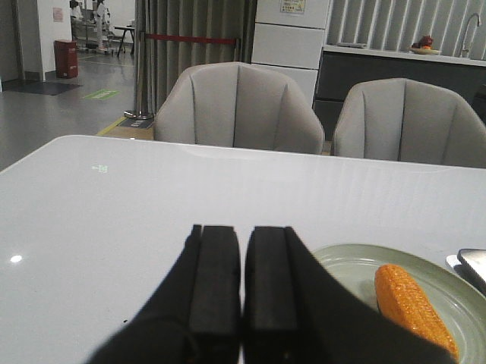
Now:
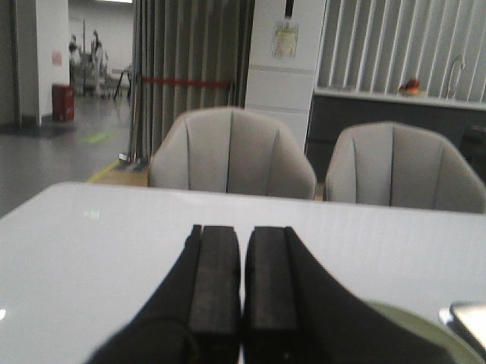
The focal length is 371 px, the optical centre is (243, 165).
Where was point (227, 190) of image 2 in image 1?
[233, 144]
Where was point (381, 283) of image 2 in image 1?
[387, 233]
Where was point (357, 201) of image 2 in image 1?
[365, 155]
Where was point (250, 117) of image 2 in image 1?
[257, 72]
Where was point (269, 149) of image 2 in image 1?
[277, 103]
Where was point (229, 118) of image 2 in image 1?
[236, 73]
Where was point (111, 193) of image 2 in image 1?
[117, 146]
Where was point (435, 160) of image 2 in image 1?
[446, 116]
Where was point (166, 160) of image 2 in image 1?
[172, 114]
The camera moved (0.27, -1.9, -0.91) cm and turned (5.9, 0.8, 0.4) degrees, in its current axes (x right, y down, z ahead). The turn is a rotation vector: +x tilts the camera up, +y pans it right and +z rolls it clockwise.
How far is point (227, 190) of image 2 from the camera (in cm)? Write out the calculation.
In image 1: (233, 144)
Lens distortion: small
Corrected for the turn = (233, 144) rotated by (-5.9, -0.8, -0.4) degrees = (228, 182)
Disparity in y = 182 − 190 = -8 px, too small to triangulate
Depth ≈ 120.2 cm
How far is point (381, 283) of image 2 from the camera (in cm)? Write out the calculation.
In image 1: (387, 233)
Lens distortion: small
Corrected for the turn = (387, 233) rotated by (-5.9, -0.8, -0.4) degrees = (385, 272)
Disparity in y = 272 − 283 = -11 px
Pixels from centre = 272 − 165 = 107 px
Depth = (focal length × move down − pixels from centre × move ahead) ÷ disparity = (371 × (-1.9) − 107 × (-0.91)) ÷ (-11) = (-704.9 − (-97.37)) ÷ (-11) = -607.53 ÷ (-11) = 55.2 cm
